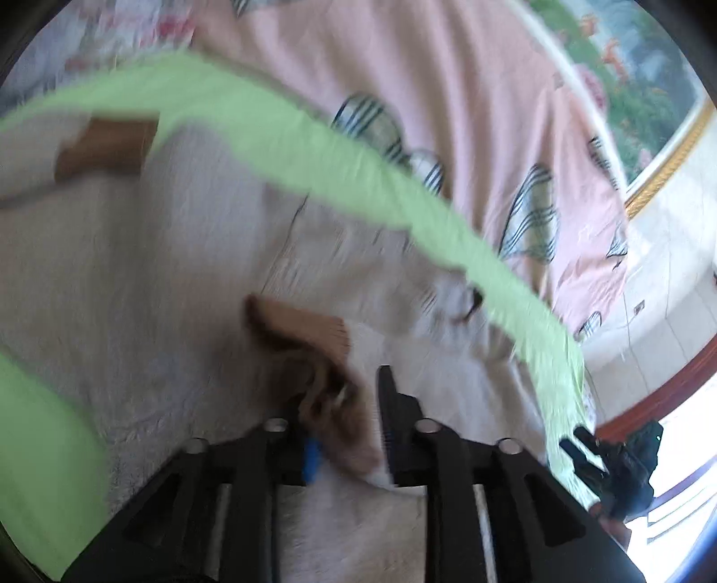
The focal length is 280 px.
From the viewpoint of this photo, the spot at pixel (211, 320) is 134 mm away.
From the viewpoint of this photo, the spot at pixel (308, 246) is 200 mm away.
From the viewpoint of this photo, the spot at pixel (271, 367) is 144 mm away.
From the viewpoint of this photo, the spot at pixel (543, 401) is 389 mm away.
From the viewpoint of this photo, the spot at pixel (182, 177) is 151 mm away.
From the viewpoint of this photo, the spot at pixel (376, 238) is 261 mm away.
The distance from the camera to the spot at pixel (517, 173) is 340 mm.
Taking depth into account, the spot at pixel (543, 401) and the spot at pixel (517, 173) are 391 mm apart.
